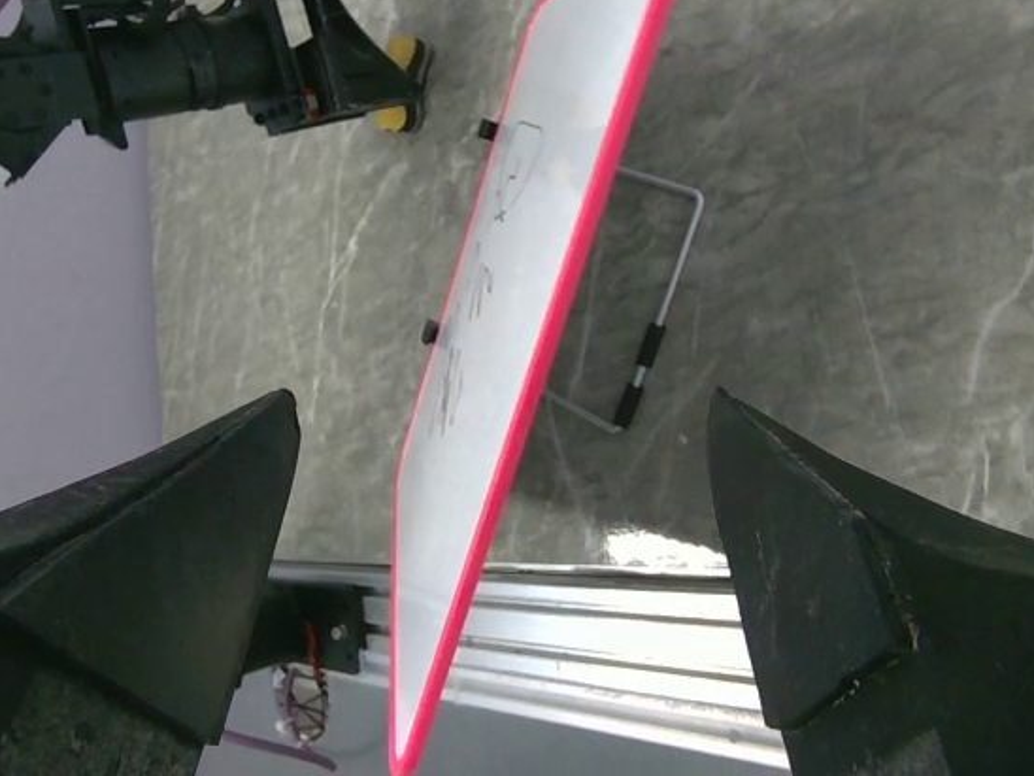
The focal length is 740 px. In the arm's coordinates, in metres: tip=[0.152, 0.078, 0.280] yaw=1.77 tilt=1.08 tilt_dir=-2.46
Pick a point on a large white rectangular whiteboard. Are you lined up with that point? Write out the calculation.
Large white rectangular whiteboard: at (591, 40)
Going straight down, the gripper lands at: (900, 367)
Offset right in the picture ≈ -0.072 m
Offset up in the picture ≈ 0.133 m
Picture right, in the arm's axes = (cos(yaw), sin(yaw)) = (cos(1.77), sin(1.77)) = (-0.198, 0.980)
Picture up, in the arm's axes = (-sin(yaw), cos(yaw)) = (-0.980, -0.198)
Move = offset right × picture right + offset up × picture up = -0.072 × (-0.198, 0.980) + 0.133 × (-0.980, -0.198) = (-0.116, -0.097) m
New position = tip + move = (0.152, 0.078) + (-0.116, -0.097) = (0.036, -0.019) m
Distance to move = √((-0.116)² + (-0.097)²) = 0.151 m
Lined up (within 0.02 m)? 0.151 ≥ 0.02, so no
